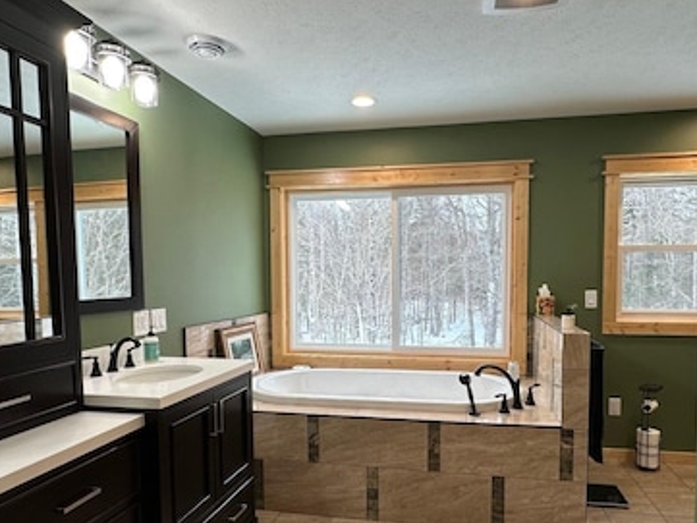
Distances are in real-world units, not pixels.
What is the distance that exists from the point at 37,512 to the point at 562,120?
3.72 metres

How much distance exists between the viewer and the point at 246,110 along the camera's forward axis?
360cm

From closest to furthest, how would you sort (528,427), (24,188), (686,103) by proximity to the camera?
(24,188) < (528,427) < (686,103)

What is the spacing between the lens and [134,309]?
261 cm

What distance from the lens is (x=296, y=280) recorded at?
13.7 ft

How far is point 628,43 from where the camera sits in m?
2.51

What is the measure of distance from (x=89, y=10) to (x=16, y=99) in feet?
2.70

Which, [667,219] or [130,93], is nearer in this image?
[130,93]

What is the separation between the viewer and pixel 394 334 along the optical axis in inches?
155

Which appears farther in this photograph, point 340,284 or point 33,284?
point 340,284

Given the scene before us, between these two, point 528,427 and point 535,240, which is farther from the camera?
point 535,240

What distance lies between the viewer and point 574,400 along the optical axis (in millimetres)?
2418

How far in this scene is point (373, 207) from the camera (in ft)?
13.2

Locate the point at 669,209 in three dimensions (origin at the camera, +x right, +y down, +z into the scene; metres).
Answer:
(2.28, -0.35, 3.47)

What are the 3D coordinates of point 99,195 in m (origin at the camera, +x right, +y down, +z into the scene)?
(-1.17, -0.29, 2.48)

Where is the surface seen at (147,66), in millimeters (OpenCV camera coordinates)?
(-917, -881, 2453)

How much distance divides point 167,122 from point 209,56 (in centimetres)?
52

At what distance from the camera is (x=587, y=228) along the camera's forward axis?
3568 millimetres

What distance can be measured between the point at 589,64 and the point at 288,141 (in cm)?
226

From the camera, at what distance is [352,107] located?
350 centimetres

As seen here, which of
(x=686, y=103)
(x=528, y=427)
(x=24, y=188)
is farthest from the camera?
(x=686, y=103)

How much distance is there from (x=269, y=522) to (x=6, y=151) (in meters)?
2.13

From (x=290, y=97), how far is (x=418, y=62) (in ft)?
3.03
